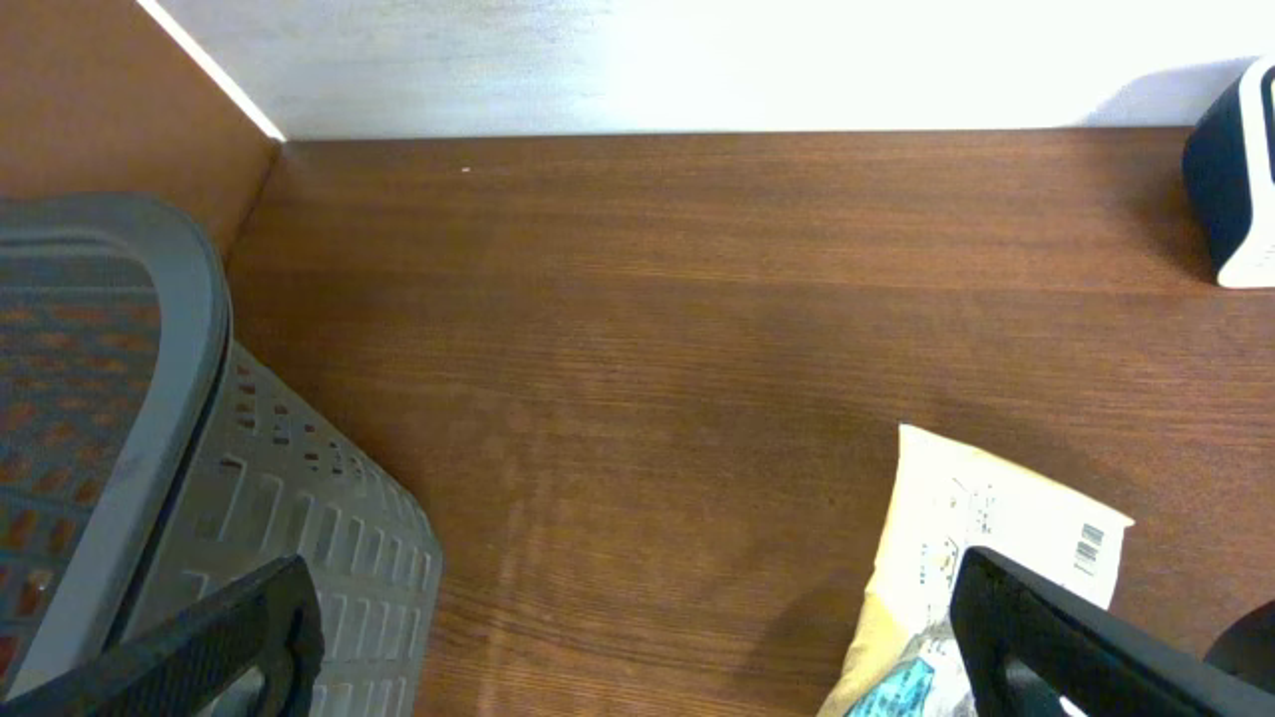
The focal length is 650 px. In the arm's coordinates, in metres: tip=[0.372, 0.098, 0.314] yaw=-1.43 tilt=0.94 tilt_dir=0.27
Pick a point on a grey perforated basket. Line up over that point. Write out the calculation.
Grey perforated basket: at (180, 478)
Where the gripper would land: (730, 664)
Gap right in the image ≈ -0.135 m
Gap up in the image ≈ 0.035 m
Image right, in the arm's axes = (cos(yaw), sin(yaw)) = (cos(-1.43), sin(-1.43)) = (0.140, -0.990)
Image up, in the arm's axes = (-sin(yaw), cos(yaw)) = (0.990, 0.140)
Move = gap right × image right + gap up × image up = -0.135 × (0.140, -0.990) + 0.035 × (0.990, 0.140) = (0.016, 0.139) m
New position = tip + move = (0.372, 0.098) + (0.016, 0.139) = (0.388, 0.237) m
Length of the move = √(0.016² + 0.139²) = 0.140 m
Already lined up (within 0.02 m)? 0.140 ≥ 0.02, so no
